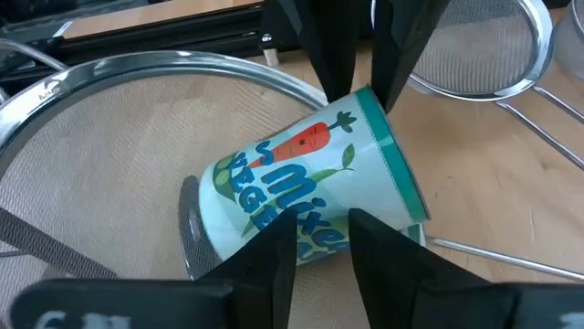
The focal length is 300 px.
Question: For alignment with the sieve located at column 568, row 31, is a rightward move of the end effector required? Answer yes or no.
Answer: Yes

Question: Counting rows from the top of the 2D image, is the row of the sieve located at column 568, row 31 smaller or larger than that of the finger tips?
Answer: The row number is smaller for the sieve located at column 568, row 31.

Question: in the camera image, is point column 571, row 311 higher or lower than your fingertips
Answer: Point column 571, row 311 is lower in the camera image.

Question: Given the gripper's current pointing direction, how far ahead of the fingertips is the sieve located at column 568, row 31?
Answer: That'd be 0.111 m.

